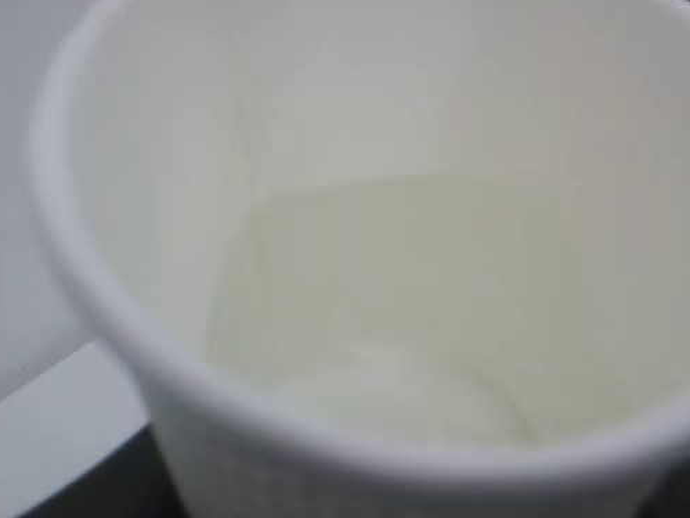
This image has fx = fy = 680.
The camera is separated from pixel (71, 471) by 37 centimeters.
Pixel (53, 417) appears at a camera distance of 41 centimeters.
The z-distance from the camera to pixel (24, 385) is 46 centimeters.
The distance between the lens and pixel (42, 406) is 42 centimeters.
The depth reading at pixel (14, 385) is 45 centimeters.
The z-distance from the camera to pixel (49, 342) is 46 centimeters.
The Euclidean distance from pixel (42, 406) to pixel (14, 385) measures 5 centimeters.
